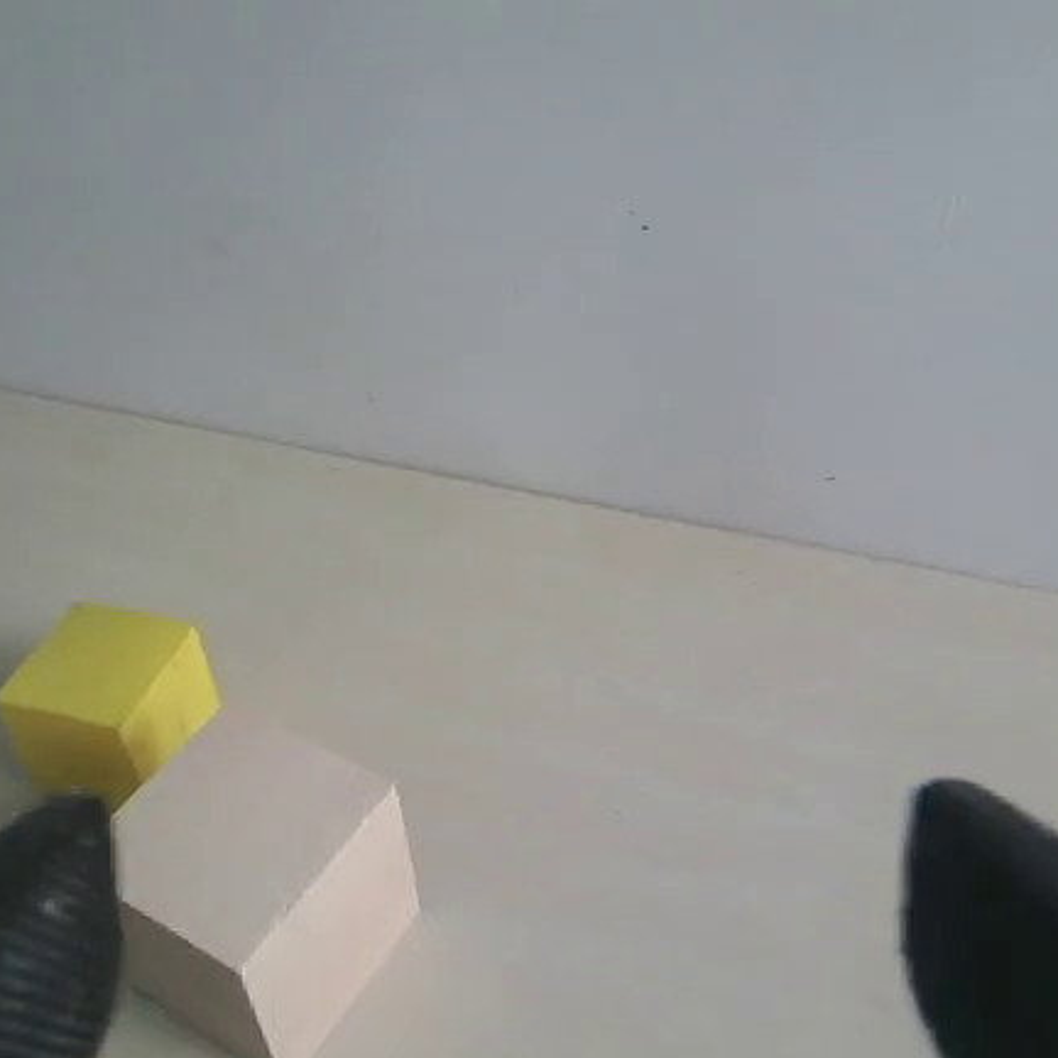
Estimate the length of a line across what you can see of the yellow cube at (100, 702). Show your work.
Real size ≈ 9.3 cm
Edges: (29, 773), (180, 623)
Apparent size = √((180 - 29)² + (773 - 623)²) = 213 px
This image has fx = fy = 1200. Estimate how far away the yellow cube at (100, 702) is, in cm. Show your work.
Depth = focal length × real size / apparent size = 1200 × 9.3 / 213 = 52.4 cm
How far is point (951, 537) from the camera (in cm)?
58.3
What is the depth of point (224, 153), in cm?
60.3
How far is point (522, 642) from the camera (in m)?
0.573
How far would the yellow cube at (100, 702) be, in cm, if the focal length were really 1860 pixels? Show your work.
Depth = focal length × real size / apparent size = 1860 × 9.3 / 213 = 81.2 cm
